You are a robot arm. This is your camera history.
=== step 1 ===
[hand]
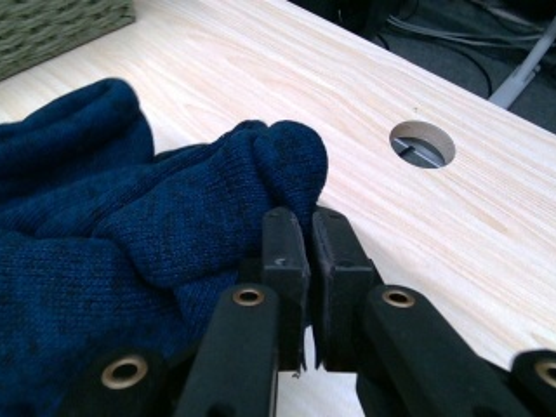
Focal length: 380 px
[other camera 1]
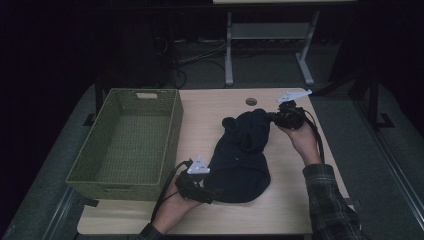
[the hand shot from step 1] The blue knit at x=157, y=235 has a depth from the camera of 11 cm.
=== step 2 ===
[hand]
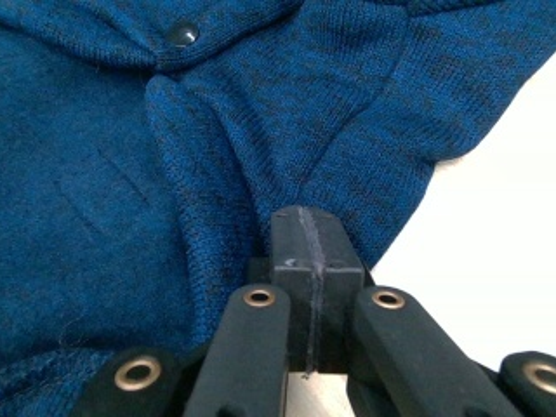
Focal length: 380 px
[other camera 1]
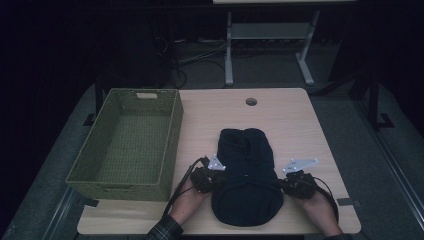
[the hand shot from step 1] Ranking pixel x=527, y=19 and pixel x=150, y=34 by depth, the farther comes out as pixel x=527, y=19.
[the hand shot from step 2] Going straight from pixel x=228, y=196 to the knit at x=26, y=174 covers 8 cm.
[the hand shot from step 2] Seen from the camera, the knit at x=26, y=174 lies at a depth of 12 cm.
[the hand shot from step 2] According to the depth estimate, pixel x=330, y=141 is 11 cm from the camera.
